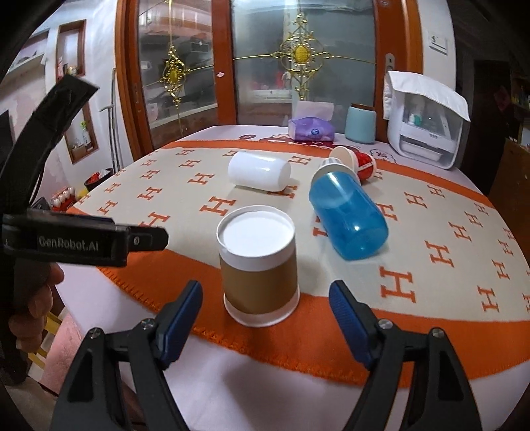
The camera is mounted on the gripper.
Operator: Which is more close to camera, the white cup at (256,171) or the teal canister?
Robot: The white cup.
Operator: To grasp the white cup at (256,171), what opening width is needed, in inches?
Robot: Just about 2.2 inches.
Operator: dist the white cup at (256,171) to the teal canister at (359,129), in inches?
Robot: I'd say 19.2 inches.
Operator: Give the true size of the white cup at (256,171) along its longest axis. Answer in inches.
Robot: Approximately 4.1 inches.
